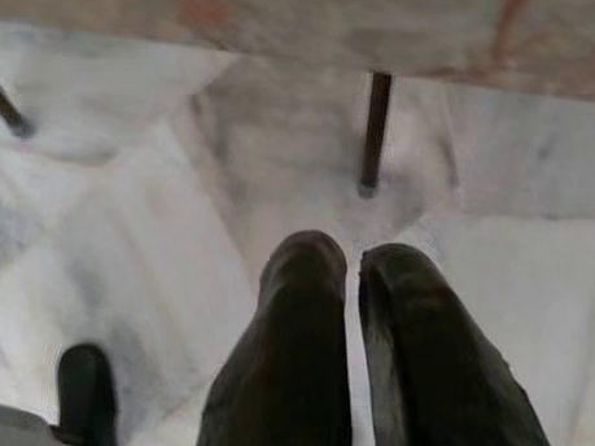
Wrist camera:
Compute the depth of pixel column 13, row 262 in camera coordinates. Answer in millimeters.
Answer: 693 millimeters.
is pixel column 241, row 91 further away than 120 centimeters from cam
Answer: no
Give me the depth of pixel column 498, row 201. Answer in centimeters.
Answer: 65.2 centimeters or so.
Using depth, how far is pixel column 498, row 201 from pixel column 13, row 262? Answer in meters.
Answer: approx 0.630 meters
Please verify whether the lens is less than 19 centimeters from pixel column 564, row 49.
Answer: no
